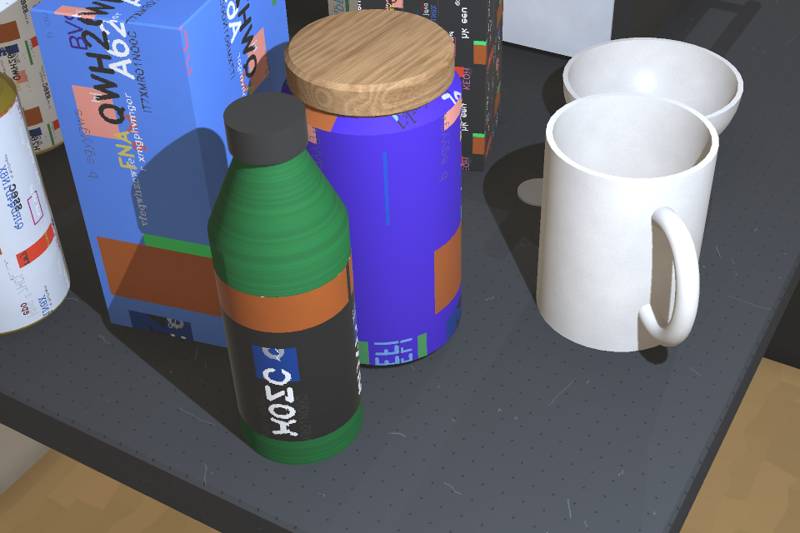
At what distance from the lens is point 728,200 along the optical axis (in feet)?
2.045

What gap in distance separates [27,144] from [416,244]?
19.2 cm

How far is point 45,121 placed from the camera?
2.202 ft

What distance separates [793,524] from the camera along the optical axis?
1411 millimetres

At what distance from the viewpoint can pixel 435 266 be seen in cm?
49.4

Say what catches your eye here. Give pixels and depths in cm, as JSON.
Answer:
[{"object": "bottle", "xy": [286, 286], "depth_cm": 41.7}, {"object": "box", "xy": [156, 138], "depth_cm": 47.0}]

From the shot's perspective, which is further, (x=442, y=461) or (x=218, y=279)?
(x=442, y=461)

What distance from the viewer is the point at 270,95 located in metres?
0.411

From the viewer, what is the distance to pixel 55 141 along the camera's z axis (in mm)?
683

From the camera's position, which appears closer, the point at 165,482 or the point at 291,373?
the point at 291,373

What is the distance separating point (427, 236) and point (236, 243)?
100 mm

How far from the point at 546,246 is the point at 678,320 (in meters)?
0.079

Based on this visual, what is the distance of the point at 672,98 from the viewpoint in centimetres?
68.8

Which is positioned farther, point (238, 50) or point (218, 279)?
point (238, 50)

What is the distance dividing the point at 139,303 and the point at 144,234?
0.046 metres

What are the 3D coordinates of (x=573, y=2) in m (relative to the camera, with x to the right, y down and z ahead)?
(0.113, -0.171, 0.716)

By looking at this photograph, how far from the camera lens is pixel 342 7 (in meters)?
0.737

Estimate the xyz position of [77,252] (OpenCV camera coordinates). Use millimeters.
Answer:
(-177, -8, 604)
